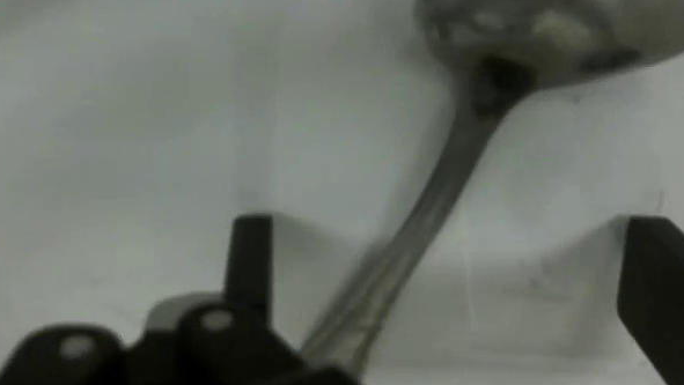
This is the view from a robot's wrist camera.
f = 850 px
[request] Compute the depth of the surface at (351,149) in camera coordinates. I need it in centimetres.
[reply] 15.4 centimetres.
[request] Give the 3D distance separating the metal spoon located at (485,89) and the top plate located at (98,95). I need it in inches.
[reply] 2.5 inches.
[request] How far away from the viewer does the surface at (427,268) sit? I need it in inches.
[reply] 7.1 inches.
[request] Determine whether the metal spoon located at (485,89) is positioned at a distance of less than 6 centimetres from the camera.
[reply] No.
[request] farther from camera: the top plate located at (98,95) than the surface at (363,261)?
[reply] No.
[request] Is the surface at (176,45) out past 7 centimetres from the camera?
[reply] Yes.
